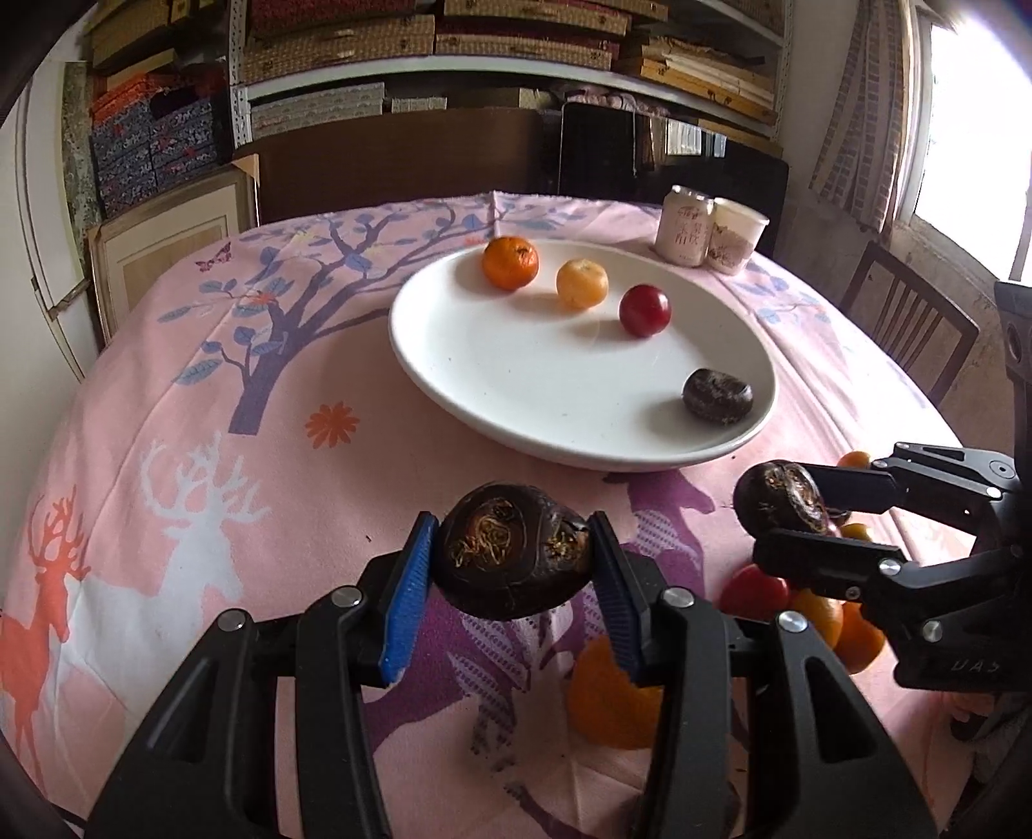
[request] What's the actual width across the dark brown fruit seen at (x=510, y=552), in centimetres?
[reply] I'd put it at 4.4 centimetres.
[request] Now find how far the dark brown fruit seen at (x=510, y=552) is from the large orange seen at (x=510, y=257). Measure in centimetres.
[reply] Approximately 24.3 centimetres.
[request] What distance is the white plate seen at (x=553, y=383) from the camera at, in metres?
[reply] I'd say 0.233 metres.
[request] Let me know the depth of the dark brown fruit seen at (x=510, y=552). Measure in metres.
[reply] The depth is 0.104 metres.
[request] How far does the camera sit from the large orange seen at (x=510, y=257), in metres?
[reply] 0.285 metres from the camera.
